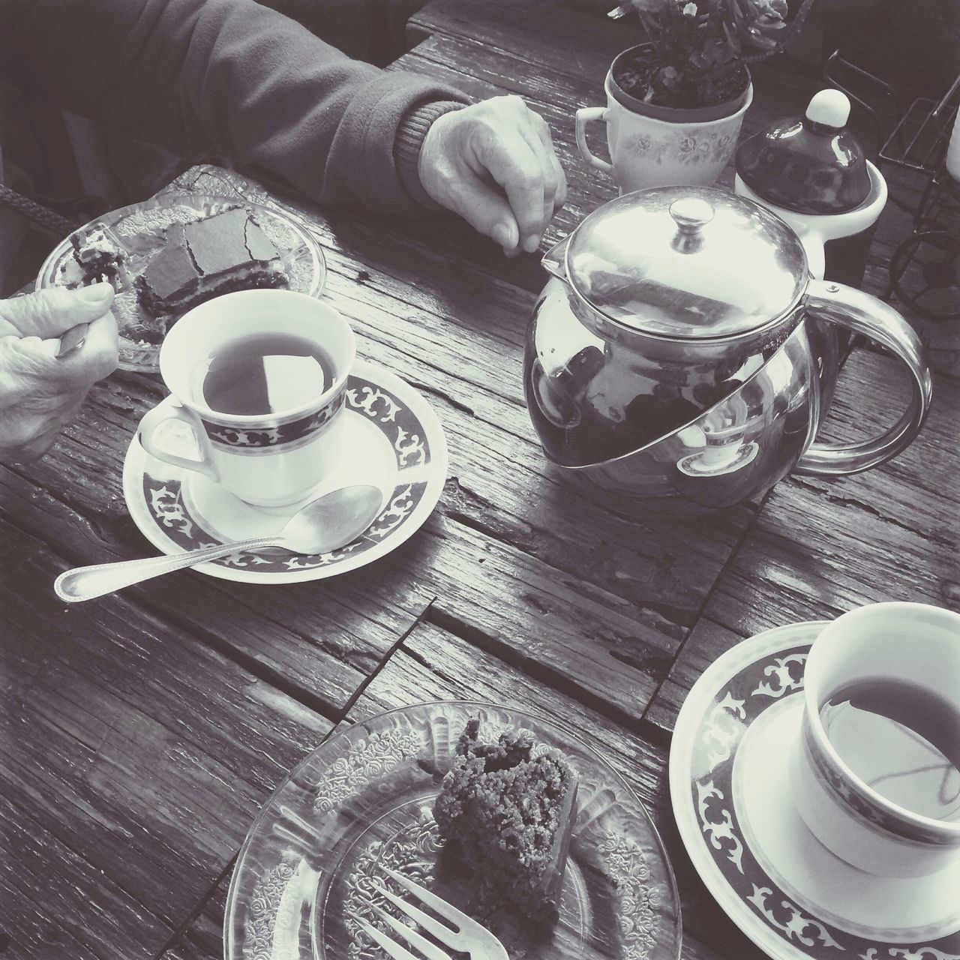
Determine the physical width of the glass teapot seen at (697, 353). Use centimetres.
16.5 centimeters.
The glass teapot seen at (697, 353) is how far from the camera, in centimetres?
54.3 centimeters.
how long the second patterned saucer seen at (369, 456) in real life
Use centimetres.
14.1 centimeters.
